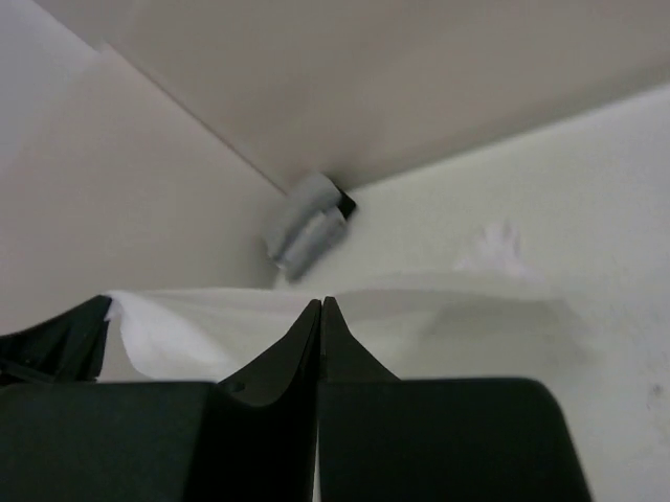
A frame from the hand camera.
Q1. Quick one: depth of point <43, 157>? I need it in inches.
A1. 28.6 inches from the camera.

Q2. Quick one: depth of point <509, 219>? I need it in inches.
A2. 24.6 inches from the camera.

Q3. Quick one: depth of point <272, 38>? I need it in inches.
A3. 27.9 inches from the camera.

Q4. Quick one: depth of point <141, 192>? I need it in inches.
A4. 33.5 inches from the camera.

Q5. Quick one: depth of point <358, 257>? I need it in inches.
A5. 32.3 inches from the camera.

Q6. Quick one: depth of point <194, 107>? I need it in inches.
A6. 36.1 inches from the camera.

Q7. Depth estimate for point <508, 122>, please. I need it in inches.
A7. I'd say 28.4 inches.

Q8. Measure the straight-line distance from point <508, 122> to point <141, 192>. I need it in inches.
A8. Best guess: 28.6 inches.

